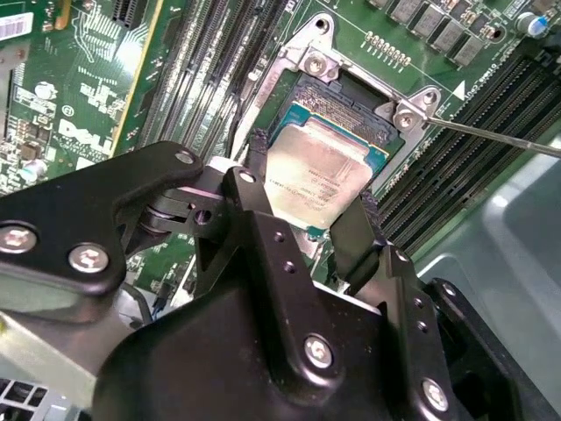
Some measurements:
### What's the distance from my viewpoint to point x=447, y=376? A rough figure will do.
Roughly 7 cm

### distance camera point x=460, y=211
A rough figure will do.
Roughly 18 cm

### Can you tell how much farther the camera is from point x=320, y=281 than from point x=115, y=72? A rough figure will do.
Roughly 7 cm

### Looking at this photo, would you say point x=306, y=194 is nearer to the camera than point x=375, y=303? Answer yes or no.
No

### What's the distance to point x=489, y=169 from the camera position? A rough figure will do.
Roughly 17 cm

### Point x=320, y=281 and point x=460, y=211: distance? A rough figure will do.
Roughly 9 cm

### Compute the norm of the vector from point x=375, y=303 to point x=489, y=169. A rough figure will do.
Roughly 11 cm

